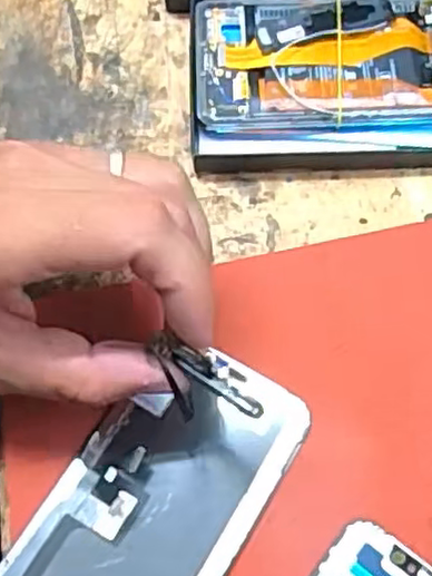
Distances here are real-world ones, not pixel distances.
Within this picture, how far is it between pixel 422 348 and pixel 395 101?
116 millimetres

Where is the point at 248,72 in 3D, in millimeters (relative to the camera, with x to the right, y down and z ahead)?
(16, -101, 341)

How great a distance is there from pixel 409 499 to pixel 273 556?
0.174ft

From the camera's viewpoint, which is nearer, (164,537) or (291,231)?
(164,537)

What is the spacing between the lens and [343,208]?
327 mm

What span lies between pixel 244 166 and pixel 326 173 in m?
0.038

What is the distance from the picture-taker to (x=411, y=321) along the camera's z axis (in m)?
0.295

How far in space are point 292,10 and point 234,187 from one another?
0.096 meters

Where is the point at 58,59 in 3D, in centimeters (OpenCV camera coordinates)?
(-7.8, -11.4, 36.9)

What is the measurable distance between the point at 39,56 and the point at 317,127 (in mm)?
146

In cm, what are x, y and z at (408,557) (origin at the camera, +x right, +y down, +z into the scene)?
(6.8, 9.4, 26.2)

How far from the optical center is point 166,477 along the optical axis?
0.909 feet

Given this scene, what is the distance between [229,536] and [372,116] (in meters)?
0.190

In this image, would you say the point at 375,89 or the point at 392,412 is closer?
the point at 392,412

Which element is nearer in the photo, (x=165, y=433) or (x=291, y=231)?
(x=165, y=433)

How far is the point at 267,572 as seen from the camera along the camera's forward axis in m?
0.265

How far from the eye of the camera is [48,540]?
0.886 ft

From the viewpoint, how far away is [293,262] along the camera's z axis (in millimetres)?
313

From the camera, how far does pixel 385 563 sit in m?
0.261

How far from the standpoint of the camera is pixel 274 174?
334 mm

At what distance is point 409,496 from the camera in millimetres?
271
